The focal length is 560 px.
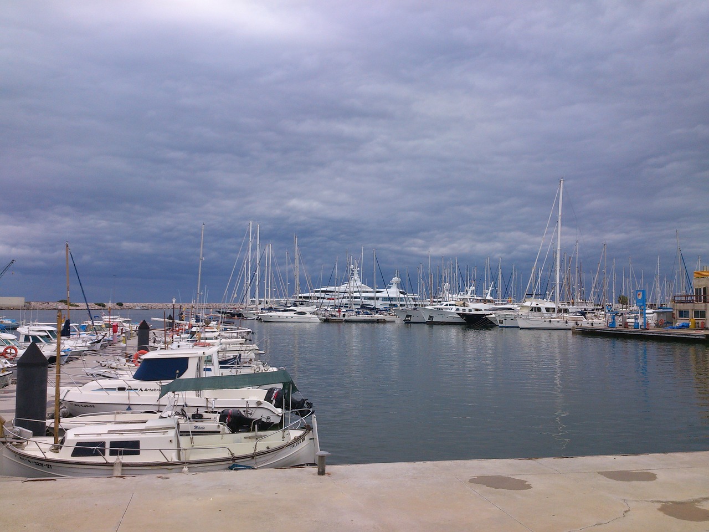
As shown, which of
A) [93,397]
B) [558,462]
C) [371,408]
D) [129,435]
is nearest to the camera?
[558,462]

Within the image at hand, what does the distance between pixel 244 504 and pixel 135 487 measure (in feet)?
7.12

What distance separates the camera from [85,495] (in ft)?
30.5

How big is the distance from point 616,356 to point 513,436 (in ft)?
120

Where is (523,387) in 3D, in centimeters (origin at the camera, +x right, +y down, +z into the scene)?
(1033, 743, 3447)

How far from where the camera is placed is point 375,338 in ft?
252

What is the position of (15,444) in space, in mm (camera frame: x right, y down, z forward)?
(-8819, 4651, 14695)

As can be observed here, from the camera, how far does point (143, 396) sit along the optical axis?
69.5 feet

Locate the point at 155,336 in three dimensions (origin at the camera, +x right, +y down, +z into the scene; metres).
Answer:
(-18.85, 6.63, 53.44)

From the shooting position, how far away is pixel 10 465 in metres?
14.4

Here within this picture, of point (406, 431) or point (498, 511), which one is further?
point (406, 431)

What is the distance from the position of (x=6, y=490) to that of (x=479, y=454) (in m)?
14.4

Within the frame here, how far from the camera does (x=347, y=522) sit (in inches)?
324

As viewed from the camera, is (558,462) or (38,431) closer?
(558,462)

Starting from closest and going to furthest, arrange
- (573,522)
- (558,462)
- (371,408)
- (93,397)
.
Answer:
(573,522) < (558,462) < (93,397) < (371,408)

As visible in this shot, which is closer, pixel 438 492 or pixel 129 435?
pixel 438 492

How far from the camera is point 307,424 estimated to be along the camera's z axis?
16859 mm

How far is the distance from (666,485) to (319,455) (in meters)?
6.21

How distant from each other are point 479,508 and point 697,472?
4920 mm

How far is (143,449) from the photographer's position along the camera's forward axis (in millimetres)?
14555

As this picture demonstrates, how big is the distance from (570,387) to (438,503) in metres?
28.3

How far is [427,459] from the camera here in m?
18.8

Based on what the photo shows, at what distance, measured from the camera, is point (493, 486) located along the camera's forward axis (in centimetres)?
985
